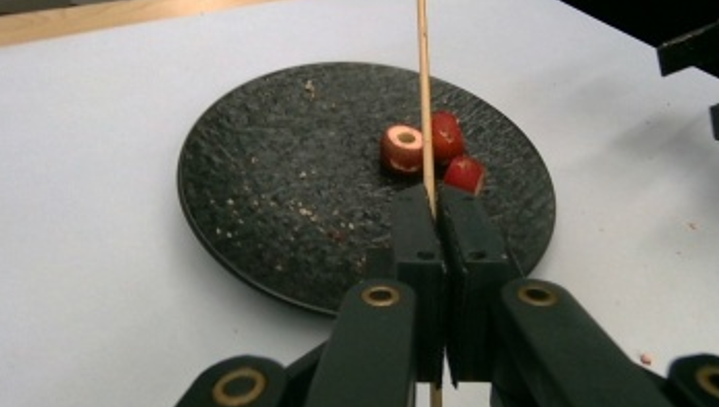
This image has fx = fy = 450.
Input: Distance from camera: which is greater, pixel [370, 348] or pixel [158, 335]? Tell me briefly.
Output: Pixel [158, 335] is deeper.
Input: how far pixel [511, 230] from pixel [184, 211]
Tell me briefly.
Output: roughly 16.5 cm
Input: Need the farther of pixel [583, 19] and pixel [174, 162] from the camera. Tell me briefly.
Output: Pixel [583, 19] sits farther back.
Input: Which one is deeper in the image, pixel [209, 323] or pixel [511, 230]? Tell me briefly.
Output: The more distant is pixel [511, 230].
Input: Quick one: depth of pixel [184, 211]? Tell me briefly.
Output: 21.3 cm, roughly.
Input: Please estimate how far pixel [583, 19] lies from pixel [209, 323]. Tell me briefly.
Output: I'd say 51.2 cm.
